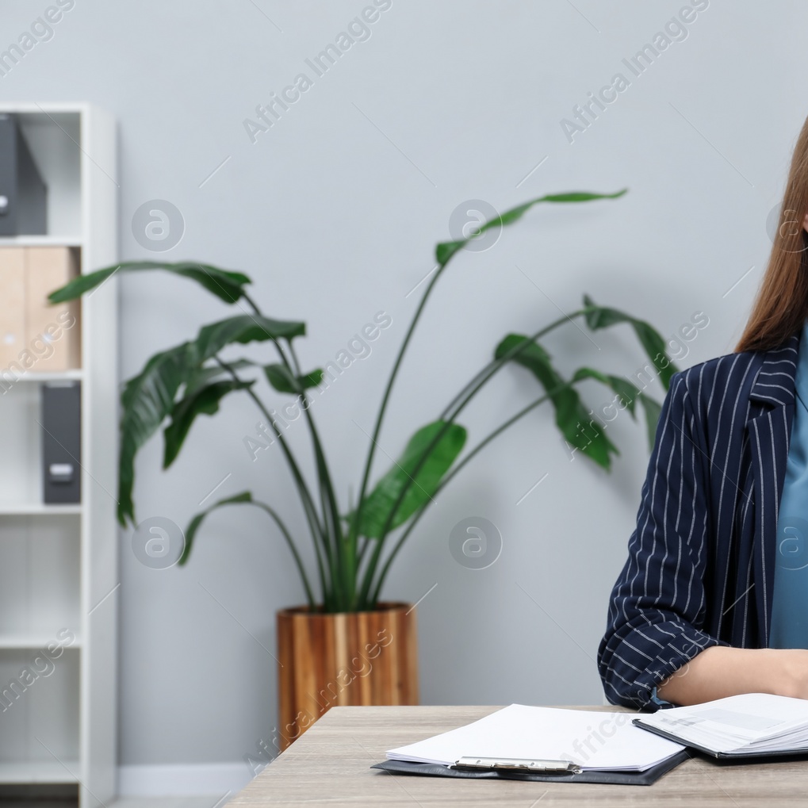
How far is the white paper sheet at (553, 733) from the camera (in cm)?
232.7
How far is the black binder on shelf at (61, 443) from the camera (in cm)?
461.0
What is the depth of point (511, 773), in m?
2.26
